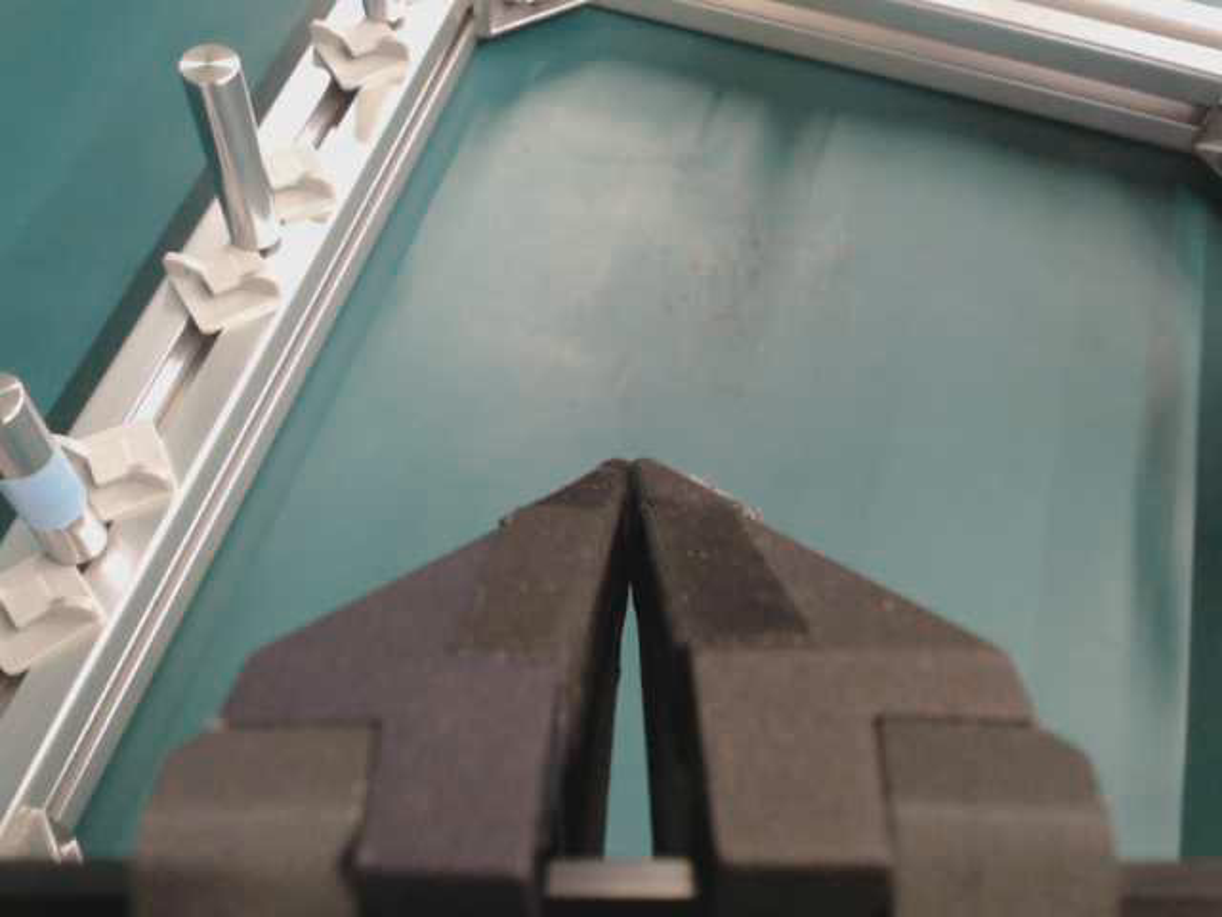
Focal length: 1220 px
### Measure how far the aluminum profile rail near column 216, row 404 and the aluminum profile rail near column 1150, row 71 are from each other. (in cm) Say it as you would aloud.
Twenty-six centimetres.

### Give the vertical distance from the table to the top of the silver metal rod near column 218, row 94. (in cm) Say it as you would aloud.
Eight centimetres.

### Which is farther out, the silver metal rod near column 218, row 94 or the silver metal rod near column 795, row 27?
The silver metal rod near column 795, row 27.

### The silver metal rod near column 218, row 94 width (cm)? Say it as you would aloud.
One centimetre.

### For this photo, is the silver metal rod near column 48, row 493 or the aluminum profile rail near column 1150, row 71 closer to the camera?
The silver metal rod.

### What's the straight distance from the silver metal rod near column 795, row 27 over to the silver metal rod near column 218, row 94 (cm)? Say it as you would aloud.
Eighteen centimetres.

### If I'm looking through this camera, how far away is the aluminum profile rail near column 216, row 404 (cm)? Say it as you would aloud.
Twenty-six centimetres.

